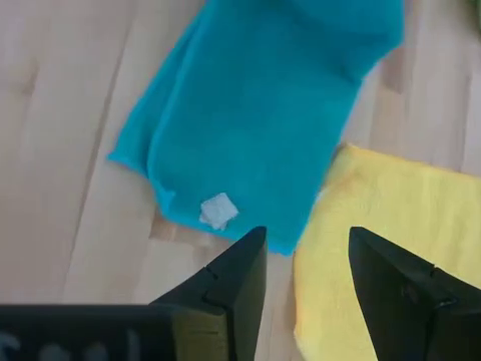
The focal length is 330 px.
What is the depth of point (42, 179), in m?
0.204
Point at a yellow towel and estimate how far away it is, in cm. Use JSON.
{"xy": [440, 211], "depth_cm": 34.6}
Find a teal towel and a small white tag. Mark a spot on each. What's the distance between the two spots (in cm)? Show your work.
Teal towel: pixel (239, 114), depth: about 25.3 cm
Small white tag: pixel (219, 211), depth: about 23.9 cm
Gap across the image: about 7.5 cm
Depth gap = 25.3 - 23.9 = 1.4 cm
Total distance = sqrt(gap across the image^2 + depth gap^2) = sqrt(7.5^2 + 1.4^2) = 7.6 cm
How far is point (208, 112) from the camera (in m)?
0.244
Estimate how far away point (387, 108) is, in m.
0.323
